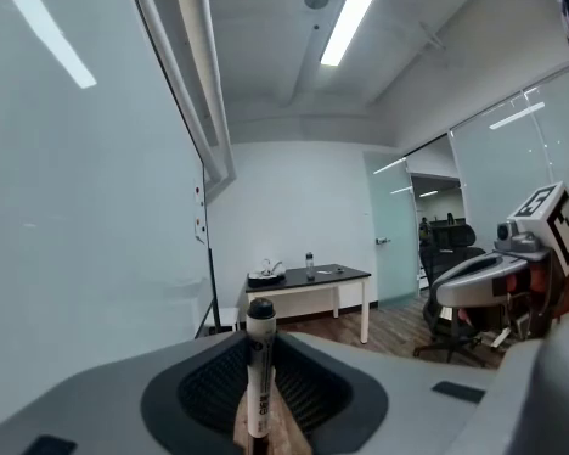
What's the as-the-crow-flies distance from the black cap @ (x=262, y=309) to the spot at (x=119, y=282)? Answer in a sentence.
The segment joining the black cap @ (x=262, y=309) and the spot at (x=119, y=282) has a length of 0.27 meters.

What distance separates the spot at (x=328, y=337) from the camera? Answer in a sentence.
The camera is separated from the spot at (x=328, y=337) by 1.90 meters.

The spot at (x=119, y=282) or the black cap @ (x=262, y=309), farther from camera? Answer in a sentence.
Measured from the camera, the farther of the spot at (x=119, y=282) and the black cap @ (x=262, y=309) is the spot at (x=119, y=282).

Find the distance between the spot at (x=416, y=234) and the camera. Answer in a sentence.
The distance from the camera to the spot at (x=416, y=234) is 2.81 meters.

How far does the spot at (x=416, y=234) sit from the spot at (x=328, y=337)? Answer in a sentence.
A straight line from the spot at (x=328, y=337) to the spot at (x=416, y=234) would be 2.22 meters long.

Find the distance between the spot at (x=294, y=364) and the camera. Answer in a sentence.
The distance between the lens and the spot at (x=294, y=364) is 0.08 meters.

